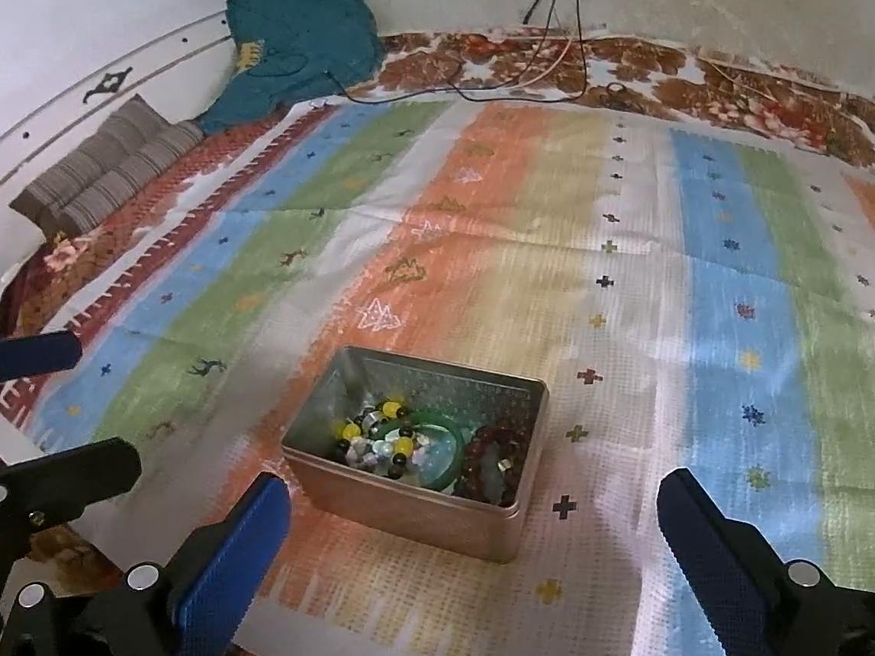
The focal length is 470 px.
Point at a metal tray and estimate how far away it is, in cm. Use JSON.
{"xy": [480, 529], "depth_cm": 23.4}
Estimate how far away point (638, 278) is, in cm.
42.7
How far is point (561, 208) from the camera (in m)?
0.51
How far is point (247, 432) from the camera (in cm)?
32.0
